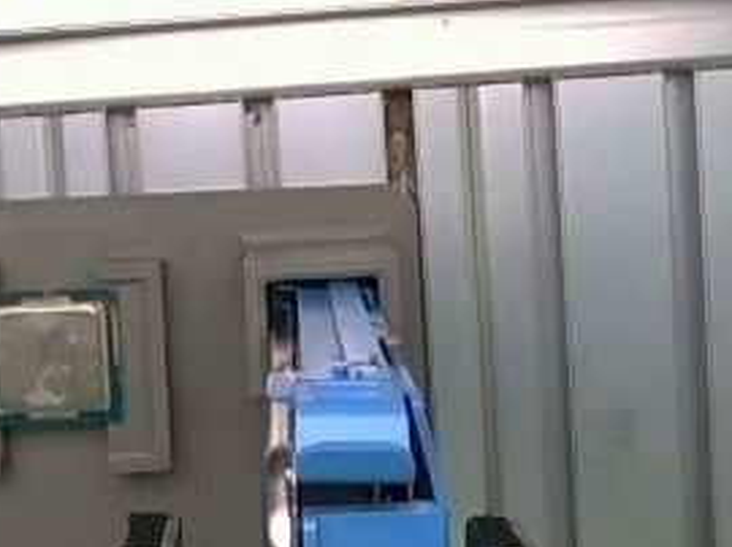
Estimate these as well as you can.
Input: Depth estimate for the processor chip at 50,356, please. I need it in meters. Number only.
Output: 0.290
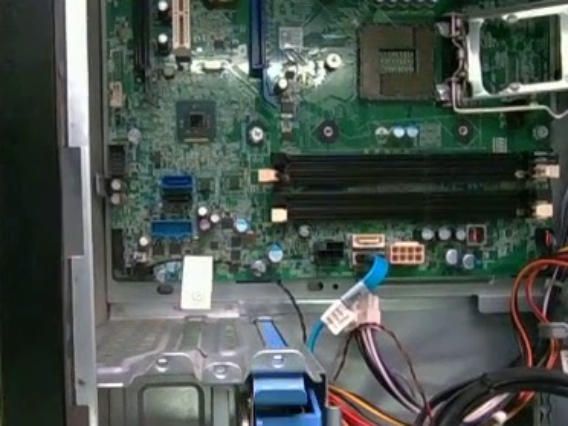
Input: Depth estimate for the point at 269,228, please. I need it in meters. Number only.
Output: 0.329
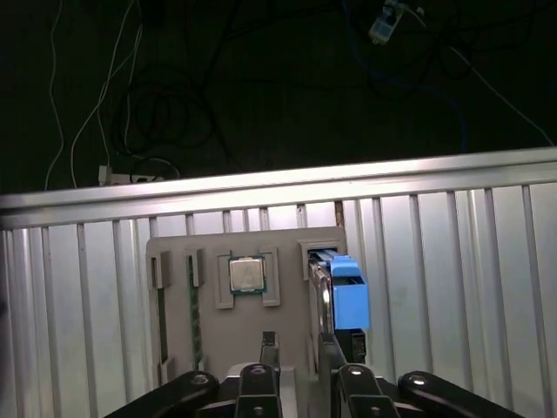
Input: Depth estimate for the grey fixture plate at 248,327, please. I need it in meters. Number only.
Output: 0.354
